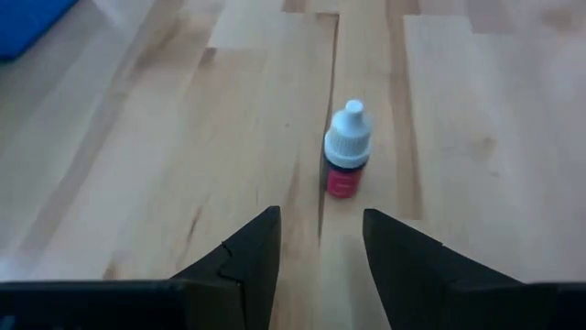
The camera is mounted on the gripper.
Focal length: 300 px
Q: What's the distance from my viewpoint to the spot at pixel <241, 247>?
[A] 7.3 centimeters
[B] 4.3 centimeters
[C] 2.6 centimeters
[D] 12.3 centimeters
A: [A] 7.3 centimeters
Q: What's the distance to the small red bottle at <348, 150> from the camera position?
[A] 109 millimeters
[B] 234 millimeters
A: [A] 109 millimeters
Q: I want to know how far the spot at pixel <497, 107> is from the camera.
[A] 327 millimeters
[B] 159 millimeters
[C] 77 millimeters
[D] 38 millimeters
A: [B] 159 millimeters
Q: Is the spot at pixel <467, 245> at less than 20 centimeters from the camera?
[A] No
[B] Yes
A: [B] Yes
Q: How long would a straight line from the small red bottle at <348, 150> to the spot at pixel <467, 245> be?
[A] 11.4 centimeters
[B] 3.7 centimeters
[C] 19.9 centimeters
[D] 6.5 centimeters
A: [D] 6.5 centimeters
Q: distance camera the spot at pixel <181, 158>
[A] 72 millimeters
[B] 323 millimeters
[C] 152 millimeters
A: [C] 152 millimeters
